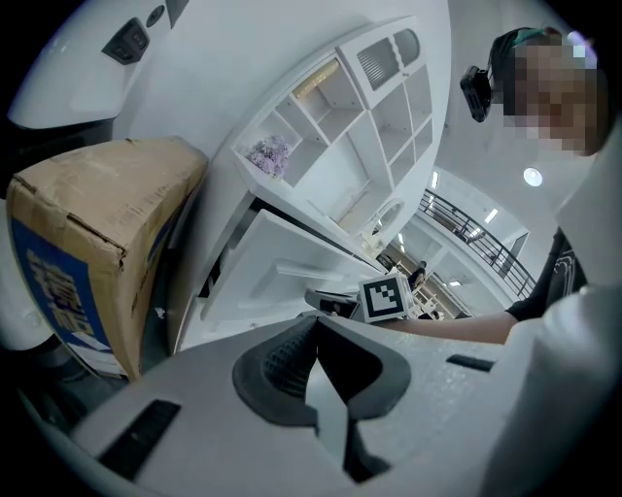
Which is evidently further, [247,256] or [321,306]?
[321,306]

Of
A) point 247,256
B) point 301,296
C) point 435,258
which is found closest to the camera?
point 247,256

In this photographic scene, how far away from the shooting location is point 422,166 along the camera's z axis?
5.131ft

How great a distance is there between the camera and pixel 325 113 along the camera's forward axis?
61.7 centimetres

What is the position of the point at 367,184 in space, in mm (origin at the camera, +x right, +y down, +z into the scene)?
(470, -534, 1160)

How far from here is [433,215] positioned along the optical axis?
12.782ft

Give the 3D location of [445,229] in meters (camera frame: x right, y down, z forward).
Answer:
(3.779, -0.498, 3.332)

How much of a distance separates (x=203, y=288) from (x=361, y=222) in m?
1.119

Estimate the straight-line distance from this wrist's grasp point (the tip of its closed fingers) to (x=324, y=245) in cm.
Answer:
15.1

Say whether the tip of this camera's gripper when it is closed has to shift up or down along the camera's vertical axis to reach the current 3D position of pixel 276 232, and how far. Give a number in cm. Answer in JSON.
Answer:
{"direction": "up", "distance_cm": 7.1}

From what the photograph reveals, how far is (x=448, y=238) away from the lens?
3289 millimetres

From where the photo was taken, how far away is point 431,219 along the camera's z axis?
3.620m

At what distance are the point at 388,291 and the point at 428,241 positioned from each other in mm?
5327

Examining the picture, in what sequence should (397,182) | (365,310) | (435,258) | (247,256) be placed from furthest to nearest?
(435,258) > (397,182) > (365,310) > (247,256)

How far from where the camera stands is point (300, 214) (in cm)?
22.3

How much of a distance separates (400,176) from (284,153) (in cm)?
103.1

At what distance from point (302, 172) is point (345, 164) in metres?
0.530

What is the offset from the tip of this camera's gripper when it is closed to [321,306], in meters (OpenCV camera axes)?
(0.007, 0.058, 0.153)

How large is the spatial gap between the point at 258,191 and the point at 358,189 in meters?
1.197

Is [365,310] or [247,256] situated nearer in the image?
[247,256]

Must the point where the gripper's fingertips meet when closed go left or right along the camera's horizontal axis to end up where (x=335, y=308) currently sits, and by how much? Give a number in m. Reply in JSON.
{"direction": "right", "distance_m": 0.032}

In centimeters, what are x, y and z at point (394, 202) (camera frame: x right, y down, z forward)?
(102.9, -56.8, 168.4)

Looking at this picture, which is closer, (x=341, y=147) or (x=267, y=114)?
(x=267, y=114)

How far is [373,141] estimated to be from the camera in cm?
67.5

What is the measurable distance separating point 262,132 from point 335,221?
31.89 inches

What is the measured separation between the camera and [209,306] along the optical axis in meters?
0.187

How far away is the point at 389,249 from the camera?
5.323m
